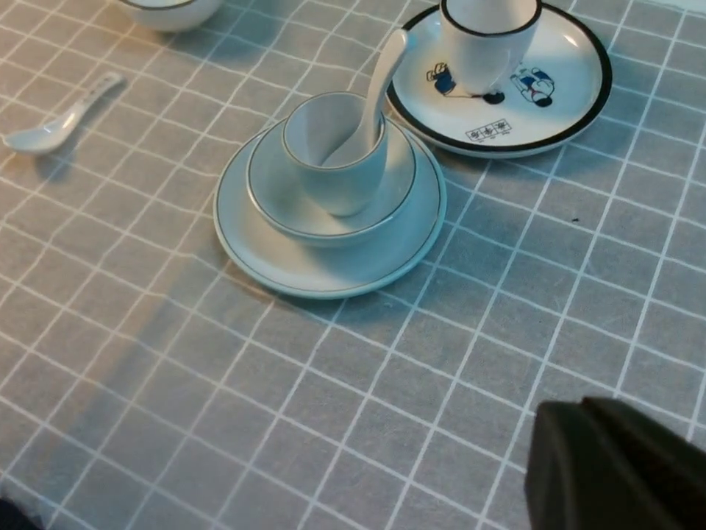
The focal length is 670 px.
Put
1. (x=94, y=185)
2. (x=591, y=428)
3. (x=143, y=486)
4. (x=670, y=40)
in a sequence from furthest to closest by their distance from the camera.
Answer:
1. (x=670, y=40)
2. (x=94, y=185)
3. (x=143, y=486)
4. (x=591, y=428)

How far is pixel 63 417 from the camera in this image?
45.6 centimetres

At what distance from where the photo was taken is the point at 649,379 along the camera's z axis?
45.1 cm

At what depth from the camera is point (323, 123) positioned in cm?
47.9

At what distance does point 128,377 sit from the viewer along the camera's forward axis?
46.9 cm

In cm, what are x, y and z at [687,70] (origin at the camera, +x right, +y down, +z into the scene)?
(29.2, -17.0, 59.8)

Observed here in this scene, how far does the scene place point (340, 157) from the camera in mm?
469

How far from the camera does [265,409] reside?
452mm

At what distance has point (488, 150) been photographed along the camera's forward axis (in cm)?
53.7

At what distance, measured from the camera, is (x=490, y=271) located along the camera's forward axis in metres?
0.501

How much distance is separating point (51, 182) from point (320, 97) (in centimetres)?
25.8

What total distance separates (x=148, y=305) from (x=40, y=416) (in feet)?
0.348

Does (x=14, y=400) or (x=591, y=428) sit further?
(x=14, y=400)

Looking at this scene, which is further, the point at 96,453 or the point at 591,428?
the point at 96,453

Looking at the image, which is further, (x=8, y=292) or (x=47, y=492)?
(x=8, y=292)

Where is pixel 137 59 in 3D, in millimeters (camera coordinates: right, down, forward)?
(-208, -198, 644)

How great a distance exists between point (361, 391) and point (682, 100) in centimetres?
37.5

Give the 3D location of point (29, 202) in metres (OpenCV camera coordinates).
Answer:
(-0.273, -0.053, 0.559)

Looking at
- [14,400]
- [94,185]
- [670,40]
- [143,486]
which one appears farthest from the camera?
[670,40]

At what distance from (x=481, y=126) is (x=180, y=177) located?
0.258 metres

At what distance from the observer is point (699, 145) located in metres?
0.553

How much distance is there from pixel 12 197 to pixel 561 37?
0.501 metres

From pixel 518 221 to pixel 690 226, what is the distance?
0.413ft
